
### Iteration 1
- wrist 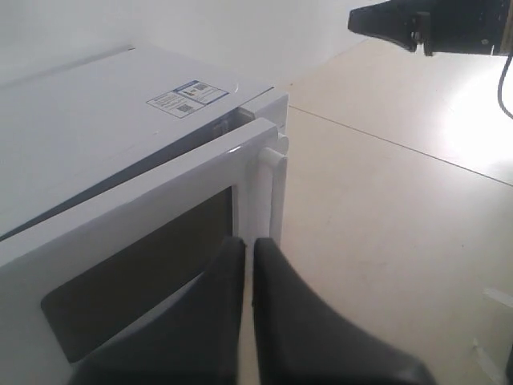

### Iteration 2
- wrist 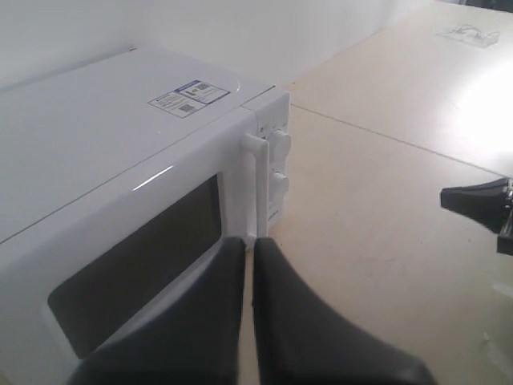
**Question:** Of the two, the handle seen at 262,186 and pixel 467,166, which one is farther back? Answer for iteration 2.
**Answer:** Pixel 467,166.

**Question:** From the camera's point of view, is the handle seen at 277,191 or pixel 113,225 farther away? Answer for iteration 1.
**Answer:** The handle seen at 277,191 sits farther back.

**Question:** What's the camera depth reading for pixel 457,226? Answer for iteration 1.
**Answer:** Roughly 67.8 centimeters from the viewpoint.

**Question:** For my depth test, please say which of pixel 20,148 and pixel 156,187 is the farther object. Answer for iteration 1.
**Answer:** Farther: pixel 20,148

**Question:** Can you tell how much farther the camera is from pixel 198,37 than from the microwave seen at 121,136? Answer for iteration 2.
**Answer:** Just about 36.0 centimeters.

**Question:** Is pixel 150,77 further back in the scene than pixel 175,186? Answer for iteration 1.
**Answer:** yes

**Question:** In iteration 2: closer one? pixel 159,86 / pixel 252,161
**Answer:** pixel 252,161

